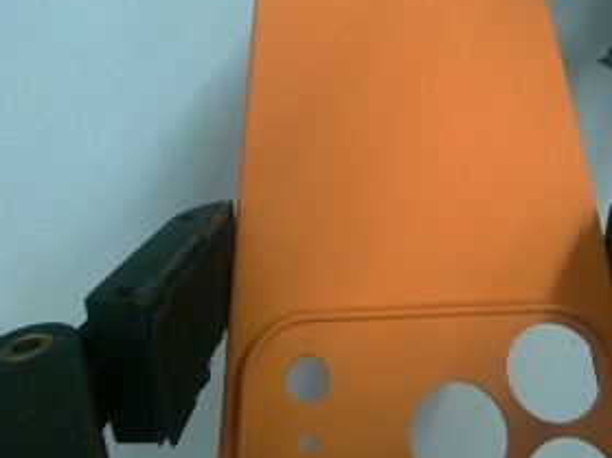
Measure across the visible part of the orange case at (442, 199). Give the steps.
Physical size ~ 6.2 cm
Edges: (240, 199), (593, 199)
Size in pixels = 593 - 240 = 353 px
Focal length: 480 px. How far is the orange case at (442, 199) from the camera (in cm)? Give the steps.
Distance from the camera = focal length * physical size / size in pixels = 480 * 6.2 / 353 = 8.4 cm
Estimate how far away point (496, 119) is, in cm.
8.9
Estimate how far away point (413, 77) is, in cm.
9.2
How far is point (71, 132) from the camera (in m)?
0.174
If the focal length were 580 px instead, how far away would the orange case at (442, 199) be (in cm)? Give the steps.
Distance from the camera = focal length * physical size / size in pixels = 580 * 6.2 / 353 = 10.2 cm
